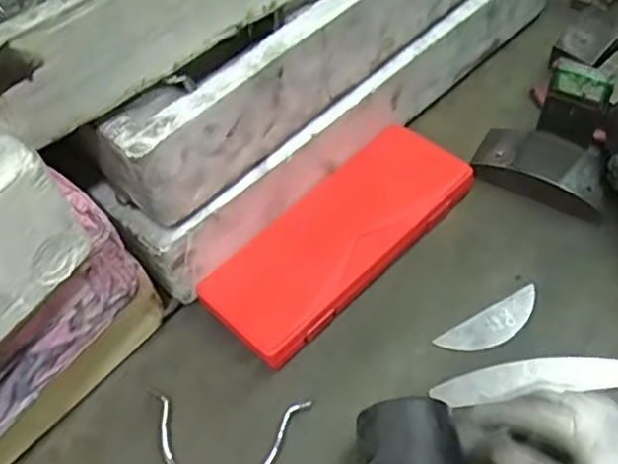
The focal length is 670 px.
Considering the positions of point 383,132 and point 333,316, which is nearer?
point 333,316

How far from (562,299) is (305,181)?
240 millimetres

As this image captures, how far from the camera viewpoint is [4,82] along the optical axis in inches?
15.04

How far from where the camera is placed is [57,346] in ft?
1.425

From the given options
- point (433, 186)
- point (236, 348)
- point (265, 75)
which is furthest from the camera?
point (433, 186)

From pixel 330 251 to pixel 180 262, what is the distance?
0.128 metres

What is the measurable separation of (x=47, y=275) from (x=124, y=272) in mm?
81

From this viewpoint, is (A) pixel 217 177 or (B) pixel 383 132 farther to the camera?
(B) pixel 383 132

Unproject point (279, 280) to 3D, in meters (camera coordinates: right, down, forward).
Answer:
(-0.025, 0.041, 0.563)

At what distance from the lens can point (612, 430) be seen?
0.380m

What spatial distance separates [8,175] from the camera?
33.3cm

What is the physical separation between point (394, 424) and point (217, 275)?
21.0 centimetres

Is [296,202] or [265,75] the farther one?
[296,202]

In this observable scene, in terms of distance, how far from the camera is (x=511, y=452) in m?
0.400

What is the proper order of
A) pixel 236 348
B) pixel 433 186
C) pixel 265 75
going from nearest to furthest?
pixel 265 75, pixel 236 348, pixel 433 186

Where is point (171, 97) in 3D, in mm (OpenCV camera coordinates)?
(-98, -95, 477)

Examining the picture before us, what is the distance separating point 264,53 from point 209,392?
0.854 ft

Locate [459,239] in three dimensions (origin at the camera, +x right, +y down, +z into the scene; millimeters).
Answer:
(133, 6, 582)

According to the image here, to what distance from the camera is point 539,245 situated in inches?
22.75

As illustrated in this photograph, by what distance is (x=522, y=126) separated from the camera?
2.276 feet

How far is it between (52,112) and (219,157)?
121mm

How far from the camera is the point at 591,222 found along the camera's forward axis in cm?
57.5

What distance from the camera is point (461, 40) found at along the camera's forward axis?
657mm
